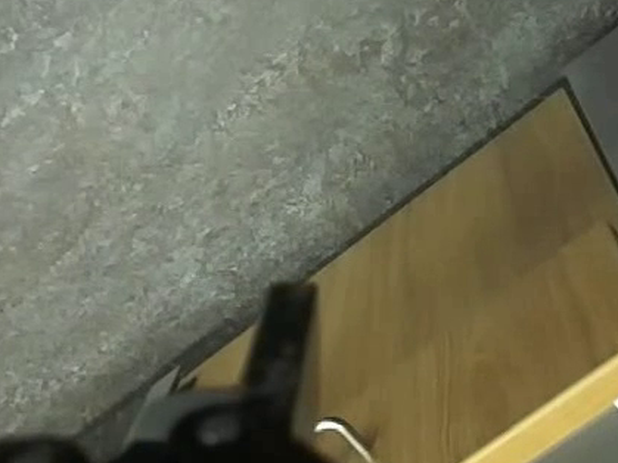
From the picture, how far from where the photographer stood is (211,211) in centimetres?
135.1

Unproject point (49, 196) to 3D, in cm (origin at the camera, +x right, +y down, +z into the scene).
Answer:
(-31.8, -4.4, 136.9)

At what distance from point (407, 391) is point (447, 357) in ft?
0.10

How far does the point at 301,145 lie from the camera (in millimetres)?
1306

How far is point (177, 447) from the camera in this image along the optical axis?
115mm

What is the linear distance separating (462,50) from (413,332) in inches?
18.94

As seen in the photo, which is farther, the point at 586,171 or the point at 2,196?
the point at 2,196

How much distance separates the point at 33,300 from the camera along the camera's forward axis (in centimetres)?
142.5

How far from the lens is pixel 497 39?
1.23 metres

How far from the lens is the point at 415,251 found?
1045 mm

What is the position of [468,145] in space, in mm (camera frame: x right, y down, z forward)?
(192, -104, 1281)

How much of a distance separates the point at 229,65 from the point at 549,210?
0.53 m

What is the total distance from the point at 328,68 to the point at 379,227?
20.5 cm

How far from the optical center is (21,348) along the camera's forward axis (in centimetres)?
145.2

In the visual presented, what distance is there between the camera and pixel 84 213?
137.1 cm

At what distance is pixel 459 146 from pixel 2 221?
57.9 cm

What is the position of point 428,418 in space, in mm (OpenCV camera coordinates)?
(65, 101, 585)

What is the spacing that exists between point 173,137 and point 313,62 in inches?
7.73

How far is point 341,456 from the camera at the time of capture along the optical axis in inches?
24.77
